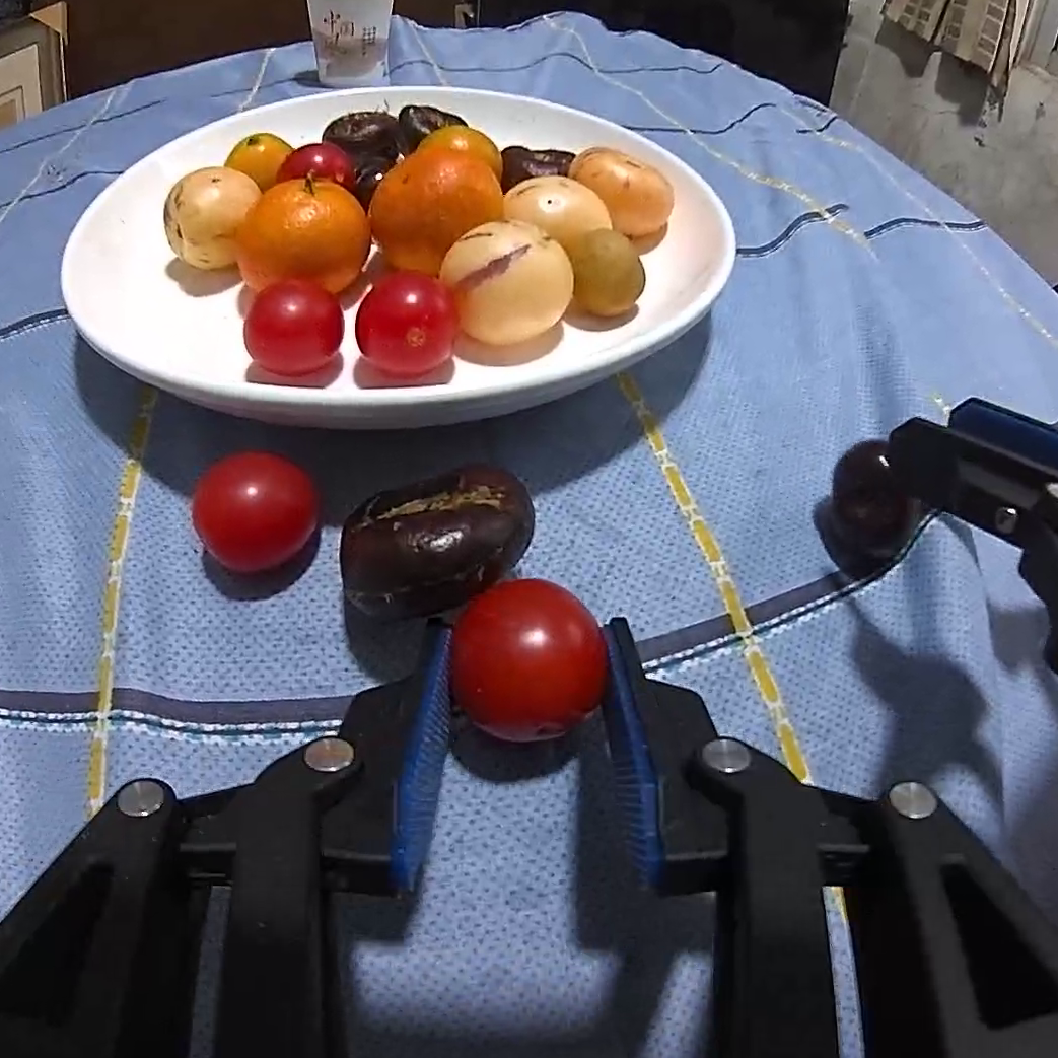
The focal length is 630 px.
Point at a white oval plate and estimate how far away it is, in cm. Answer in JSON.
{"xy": [158, 318], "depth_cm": 18.3}
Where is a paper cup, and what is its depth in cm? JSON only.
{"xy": [350, 15], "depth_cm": 35.1}
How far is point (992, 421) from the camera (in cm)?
13.2
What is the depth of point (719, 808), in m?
0.069
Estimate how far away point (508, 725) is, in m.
0.106
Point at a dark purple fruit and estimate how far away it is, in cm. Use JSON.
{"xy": [423, 546], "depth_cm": 11.5}
